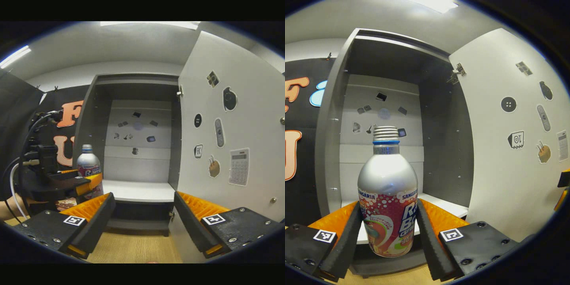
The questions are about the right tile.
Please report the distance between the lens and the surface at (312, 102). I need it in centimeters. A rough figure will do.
approximately 42 cm

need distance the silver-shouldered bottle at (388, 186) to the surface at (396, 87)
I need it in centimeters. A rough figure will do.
approximately 56 cm

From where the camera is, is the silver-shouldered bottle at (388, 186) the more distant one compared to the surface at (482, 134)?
no

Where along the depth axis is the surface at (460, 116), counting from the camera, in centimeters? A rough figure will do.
approximately 39 cm

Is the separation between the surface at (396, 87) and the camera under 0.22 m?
no

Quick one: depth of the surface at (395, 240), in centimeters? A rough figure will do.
approximately 10 cm

